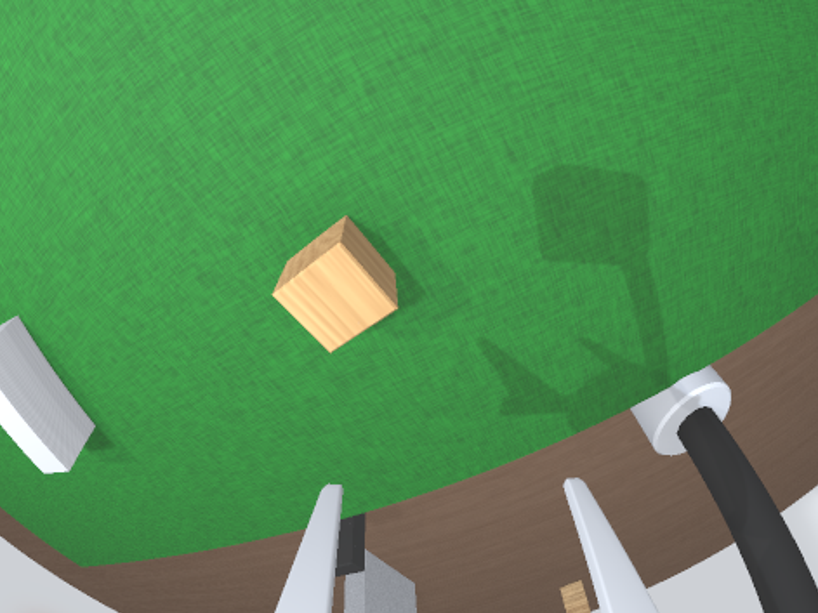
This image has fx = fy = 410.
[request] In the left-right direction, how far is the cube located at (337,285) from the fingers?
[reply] 1.6 inches to the left
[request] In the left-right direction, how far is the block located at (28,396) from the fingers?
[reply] 11.7 inches to the left
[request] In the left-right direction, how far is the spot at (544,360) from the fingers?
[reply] 3.5 inches to the right
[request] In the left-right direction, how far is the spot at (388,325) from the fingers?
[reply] 0.7 inches to the left
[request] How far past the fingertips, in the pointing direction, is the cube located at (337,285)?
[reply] 4.2 inches
